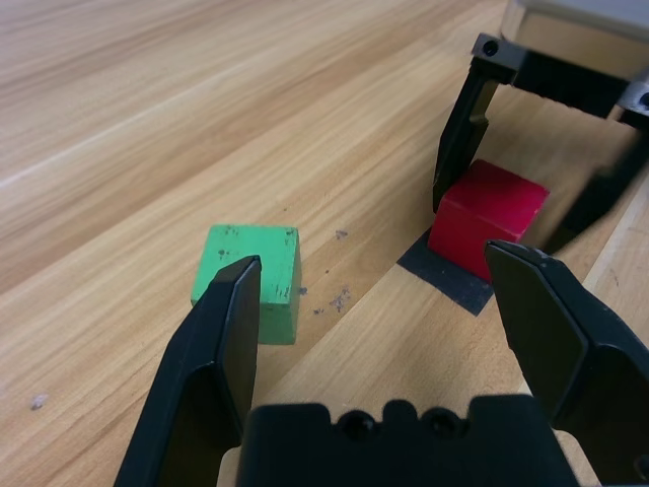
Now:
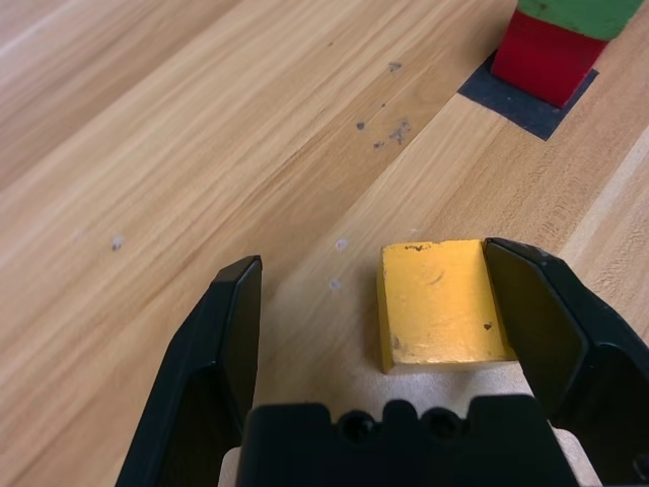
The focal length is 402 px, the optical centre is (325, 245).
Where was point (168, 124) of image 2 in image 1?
[121, 276]
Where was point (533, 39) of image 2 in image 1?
[458, 226]
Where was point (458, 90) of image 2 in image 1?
[397, 261]
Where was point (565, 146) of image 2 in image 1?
[494, 322]
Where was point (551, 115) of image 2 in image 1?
[481, 290]
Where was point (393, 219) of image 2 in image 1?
[325, 392]
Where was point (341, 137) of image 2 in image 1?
hidden
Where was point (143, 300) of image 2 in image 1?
[49, 474]
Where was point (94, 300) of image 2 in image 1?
out of view
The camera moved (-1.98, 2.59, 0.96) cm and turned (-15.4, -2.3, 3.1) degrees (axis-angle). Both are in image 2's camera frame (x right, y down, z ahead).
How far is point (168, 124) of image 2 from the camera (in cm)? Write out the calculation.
In image 1: (121, 276)
Lens distortion: small
Without the rotation = (121, 276) rotated by (15.4, 2.3, -3.1) degrees = (138, 178)
Parallax in y = 178 − 124 = 54 px
Pixels from centre = 178 − 245 = -67 px
Depth = (focal length × move down − pixels from centre × move ahead) ÷ parallax = (402 × 2.59 − (-67) × 0.96) ÷ 54 = (1041.18 − (-64.32)) ÷ 54 = 1105.5 ÷ 54 = 20.5 cm
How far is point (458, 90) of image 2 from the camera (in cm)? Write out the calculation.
In image 1: (397, 261)
Lens distortion: small
Without the rotation = (397, 261) rotated by (15.4, 2.3, -3.1) degrees = (414, 146)
Parallax in y = 146 − 90 = 56 px
Pixels from centre = 146 − 245 = -99 px
Depth = (focal length × move down − pixels from centre × move ahead) ÷ parallax = (402 × 2.59 − (-99) × 0.96) ÷ 56 = (1041.18 − (-95.04)) ÷ 56 = 1136.22 ÷ 56 = 20.3 cm
